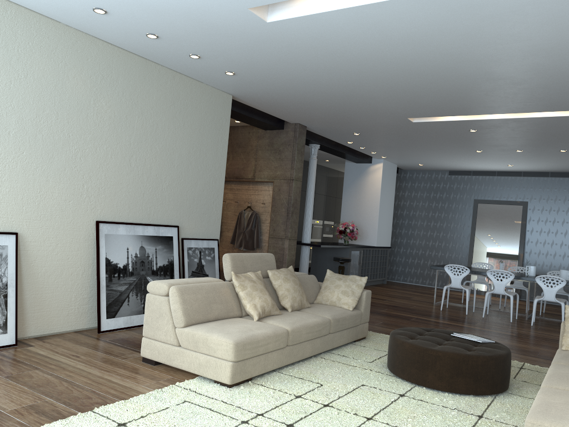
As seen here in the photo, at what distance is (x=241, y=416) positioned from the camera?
3.16 meters

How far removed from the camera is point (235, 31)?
4.53 metres

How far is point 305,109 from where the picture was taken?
731 cm

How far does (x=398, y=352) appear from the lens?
14.1 feet

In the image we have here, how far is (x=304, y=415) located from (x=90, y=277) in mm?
2921

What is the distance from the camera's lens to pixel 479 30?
4046 mm

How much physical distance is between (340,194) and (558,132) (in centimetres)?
789

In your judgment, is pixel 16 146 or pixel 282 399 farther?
pixel 16 146

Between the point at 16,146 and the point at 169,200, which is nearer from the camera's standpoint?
the point at 16,146

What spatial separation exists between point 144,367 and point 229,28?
304cm

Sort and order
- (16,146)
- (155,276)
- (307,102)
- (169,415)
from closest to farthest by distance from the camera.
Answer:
(169,415)
(16,146)
(155,276)
(307,102)

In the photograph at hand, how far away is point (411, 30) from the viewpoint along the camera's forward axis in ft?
13.7

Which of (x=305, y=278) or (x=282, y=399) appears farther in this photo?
(x=305, y=278)

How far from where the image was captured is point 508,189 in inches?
463

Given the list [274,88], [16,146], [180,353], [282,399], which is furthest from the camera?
[274,88]

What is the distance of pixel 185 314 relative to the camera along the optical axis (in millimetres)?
3965

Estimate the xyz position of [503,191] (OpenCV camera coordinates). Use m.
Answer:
(5.25, -0.53, 11.83)

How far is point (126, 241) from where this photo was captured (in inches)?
214

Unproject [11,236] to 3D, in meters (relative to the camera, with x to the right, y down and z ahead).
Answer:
(-2.44, 0.21, 4.40)

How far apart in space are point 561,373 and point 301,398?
6.13 feet

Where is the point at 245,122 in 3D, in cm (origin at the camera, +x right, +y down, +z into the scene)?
(-65, -151, 818)

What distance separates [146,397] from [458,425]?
212 centimetres

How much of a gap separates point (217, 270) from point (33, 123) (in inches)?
119
